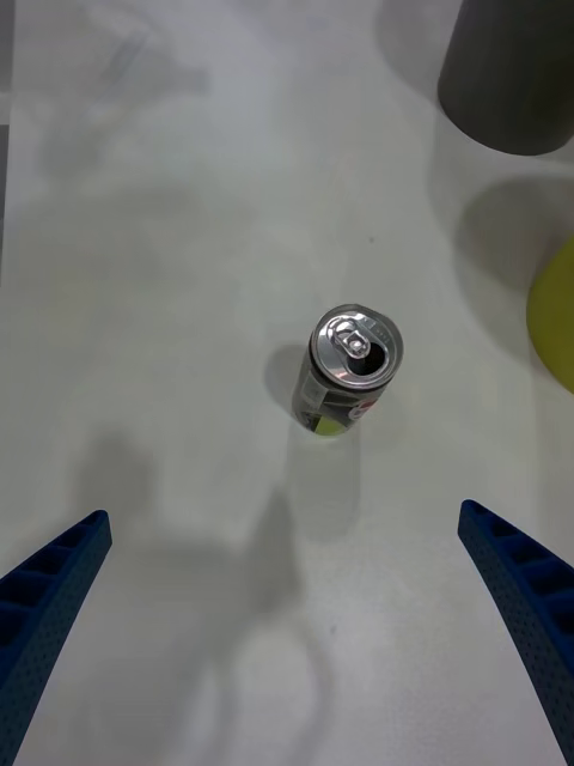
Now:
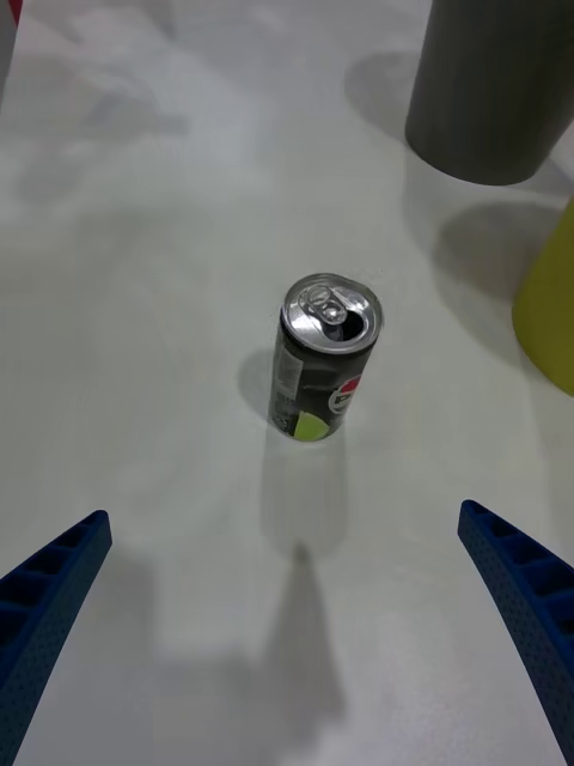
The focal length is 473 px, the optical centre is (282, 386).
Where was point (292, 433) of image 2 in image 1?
[313, 429]
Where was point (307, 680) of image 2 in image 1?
[321, 640]
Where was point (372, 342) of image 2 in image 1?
[391, 376]
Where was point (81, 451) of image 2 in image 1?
[126, 443]
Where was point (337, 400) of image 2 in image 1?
[357, 412]
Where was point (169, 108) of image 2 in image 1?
[189, 59]
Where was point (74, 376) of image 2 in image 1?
[114, 370]
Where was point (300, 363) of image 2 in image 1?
[325, 389]
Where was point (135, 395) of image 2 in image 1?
[170, 389]
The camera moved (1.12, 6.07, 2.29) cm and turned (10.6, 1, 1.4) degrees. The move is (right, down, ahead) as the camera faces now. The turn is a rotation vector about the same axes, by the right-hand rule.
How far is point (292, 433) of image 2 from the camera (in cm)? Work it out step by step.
Match in image 1: (313, 429)
Lens distortion: small
With the camera's turn undone = (313, 429) rotated by (-10.6, -1, -1.4) degrees = (308, 519)
Disparity in y = 519 − 433 = 86 px
Pixels from centre = 519 − 386 = 133 px
Depth = (focal length × move down − pixels from centre × move ahead) ÷ disparity = (473 × 6.07 − 133 × 2.29) ÷ 86 = (2871.11 − 304.57) ÷ 86 = 2566.54 ÷ 86 = 29.8 cm
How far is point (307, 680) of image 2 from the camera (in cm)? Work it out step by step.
Match in image 1: (321, 640)
Lens distortion: small
With the camera's turn undone = (321, 640) rotated by (-10.6, -1, -1.4) degrees = (325, 765)
Disparity in y = 765 − 680 = 85 px
Pixels from centre = 765 − 386 = 379 px
Depth = (focal length × move down − pixels from centre × move ahead) ÷ disparity = (473 × 6.07 − 379 × 2.29) ÷ 85 = (2871.11 − 867.91) ÷ 85 = 2003.2 ÷ 85 = 23.6 cm
